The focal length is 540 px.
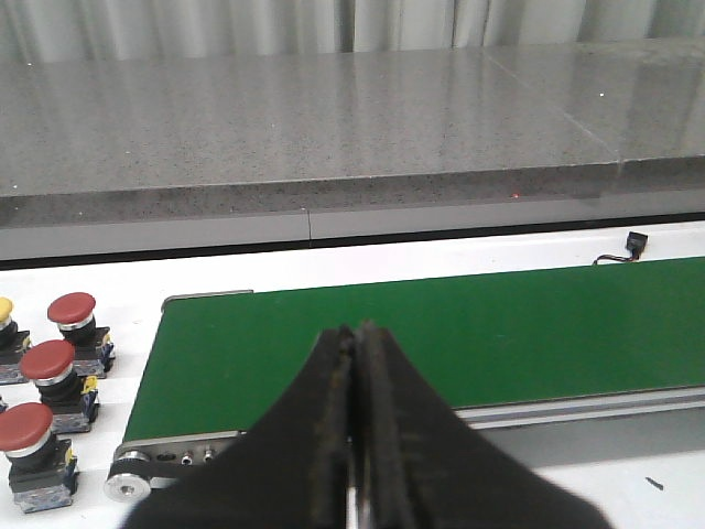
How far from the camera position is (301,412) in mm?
77

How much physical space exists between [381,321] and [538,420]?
137mm

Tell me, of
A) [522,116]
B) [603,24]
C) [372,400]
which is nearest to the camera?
[372,400]

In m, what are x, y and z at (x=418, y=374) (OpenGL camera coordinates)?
(0.011, -0.024, -0.096)

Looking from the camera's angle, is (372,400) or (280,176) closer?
(372,400)

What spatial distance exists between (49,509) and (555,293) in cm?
42.4

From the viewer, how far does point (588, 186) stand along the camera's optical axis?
65.5 centimetres

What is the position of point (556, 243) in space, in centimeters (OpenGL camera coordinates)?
(25.0, -0.4, -66.8)

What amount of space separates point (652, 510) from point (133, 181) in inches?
22.74

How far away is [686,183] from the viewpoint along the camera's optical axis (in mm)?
666

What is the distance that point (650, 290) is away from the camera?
46.8 cm

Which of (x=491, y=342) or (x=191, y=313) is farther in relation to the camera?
(x=191, y=313)

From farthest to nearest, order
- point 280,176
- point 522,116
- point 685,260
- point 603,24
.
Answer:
point 603,24 → point 522,116 → point 280,176 → point 685,260

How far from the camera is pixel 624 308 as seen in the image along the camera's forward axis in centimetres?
45.0

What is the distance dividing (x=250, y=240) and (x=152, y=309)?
0.476 ft

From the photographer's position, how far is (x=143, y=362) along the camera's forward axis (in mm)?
510

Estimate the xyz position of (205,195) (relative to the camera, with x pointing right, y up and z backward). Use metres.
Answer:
(-0.169, 0.051, -0.617)

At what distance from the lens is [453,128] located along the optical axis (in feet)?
2.474

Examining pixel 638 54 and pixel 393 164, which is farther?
pixel 638 54

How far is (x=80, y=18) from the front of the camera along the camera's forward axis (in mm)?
1106

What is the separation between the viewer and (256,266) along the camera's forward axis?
0.640 meters

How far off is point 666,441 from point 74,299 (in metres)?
0.499

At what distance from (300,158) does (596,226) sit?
15.35 inches
